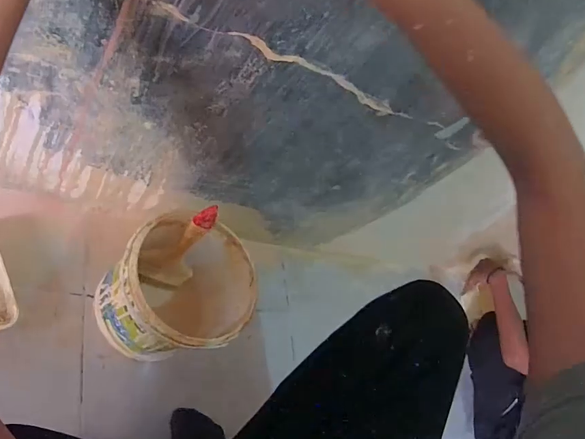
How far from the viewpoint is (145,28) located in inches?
14.33

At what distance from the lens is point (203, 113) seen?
491 millimetres

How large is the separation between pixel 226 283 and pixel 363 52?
0.37 m

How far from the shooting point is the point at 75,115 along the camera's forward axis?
1.469 ft

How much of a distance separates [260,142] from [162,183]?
6.64 inches

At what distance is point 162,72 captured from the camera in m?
0.42

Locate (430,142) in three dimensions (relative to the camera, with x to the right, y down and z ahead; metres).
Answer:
(0.223, -0.111, 0.632)

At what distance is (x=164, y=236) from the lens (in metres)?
0.58

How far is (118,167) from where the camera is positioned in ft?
1.83

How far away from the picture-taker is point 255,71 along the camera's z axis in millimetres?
445

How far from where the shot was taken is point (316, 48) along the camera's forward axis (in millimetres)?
434

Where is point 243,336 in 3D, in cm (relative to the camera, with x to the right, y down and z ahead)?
(-7.8, 20.8, 72.7)

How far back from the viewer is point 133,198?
0.65m

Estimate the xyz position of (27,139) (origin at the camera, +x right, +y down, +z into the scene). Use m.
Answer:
(-0.347, -0.101, 0.469)
